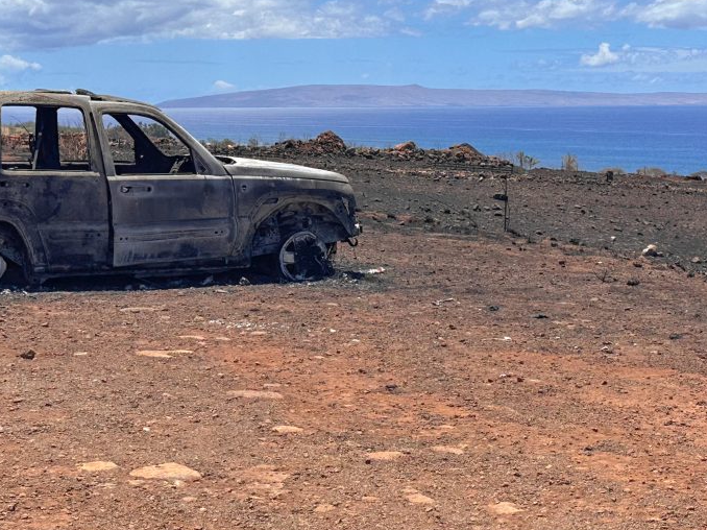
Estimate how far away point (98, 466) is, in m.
6.05
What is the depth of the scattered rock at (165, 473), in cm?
601.8
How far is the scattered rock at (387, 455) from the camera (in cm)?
653.9
